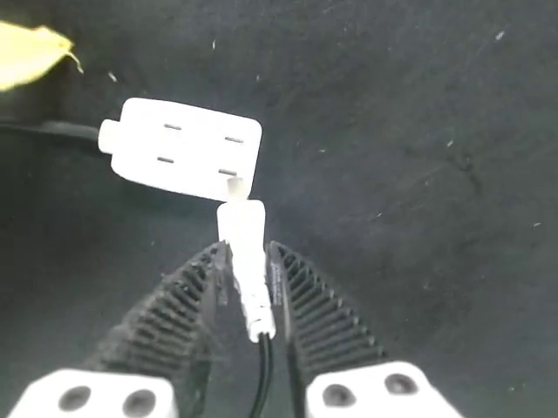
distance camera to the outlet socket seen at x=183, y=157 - 14cm
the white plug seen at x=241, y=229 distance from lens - 13cm
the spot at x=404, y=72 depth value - 16cm
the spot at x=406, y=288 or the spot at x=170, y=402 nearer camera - the spot at x=170, y=402
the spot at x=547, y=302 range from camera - 19cm
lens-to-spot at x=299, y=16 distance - 15cm
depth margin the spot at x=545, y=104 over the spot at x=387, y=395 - 10cm
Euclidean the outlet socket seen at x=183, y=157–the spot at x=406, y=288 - 12cm
